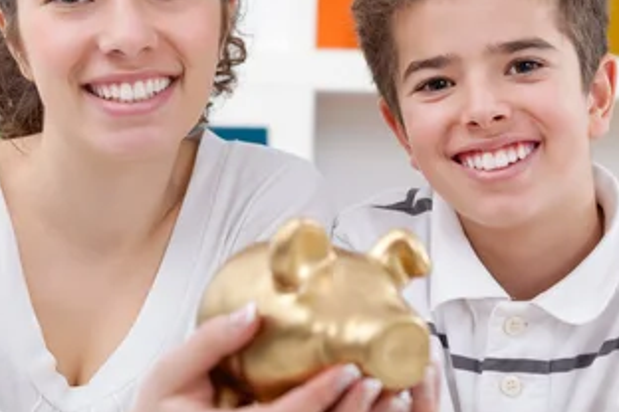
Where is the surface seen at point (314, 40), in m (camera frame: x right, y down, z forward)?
(0.01, -0.25, 2.01)

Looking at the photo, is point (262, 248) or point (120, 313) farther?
point (120, 313)

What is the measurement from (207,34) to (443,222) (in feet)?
0.91

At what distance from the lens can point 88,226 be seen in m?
1.24

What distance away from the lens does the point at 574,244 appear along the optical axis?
122 cm

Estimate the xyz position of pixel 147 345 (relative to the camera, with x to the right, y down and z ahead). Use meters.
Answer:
(-0.14, 0.12, 1.17)

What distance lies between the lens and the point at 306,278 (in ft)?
2.33

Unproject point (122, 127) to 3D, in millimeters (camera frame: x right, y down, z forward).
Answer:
(-156, -65, 1122)

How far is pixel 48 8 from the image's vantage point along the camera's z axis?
44.0 inches

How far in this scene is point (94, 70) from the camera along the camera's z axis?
111 cm

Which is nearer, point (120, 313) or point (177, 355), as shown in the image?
point (177, 355)

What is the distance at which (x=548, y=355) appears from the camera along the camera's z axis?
1163mm

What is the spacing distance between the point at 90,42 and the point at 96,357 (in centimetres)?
29

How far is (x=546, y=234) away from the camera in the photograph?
121 centimetres

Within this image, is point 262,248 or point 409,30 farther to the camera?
point 409,30

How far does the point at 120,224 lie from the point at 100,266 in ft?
0.14

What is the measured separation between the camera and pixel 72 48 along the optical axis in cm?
110

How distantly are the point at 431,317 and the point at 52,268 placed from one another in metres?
0.35

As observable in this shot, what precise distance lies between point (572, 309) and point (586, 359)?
0.05 metres

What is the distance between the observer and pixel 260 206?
1.24 m

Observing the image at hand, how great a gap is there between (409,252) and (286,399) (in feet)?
0.37
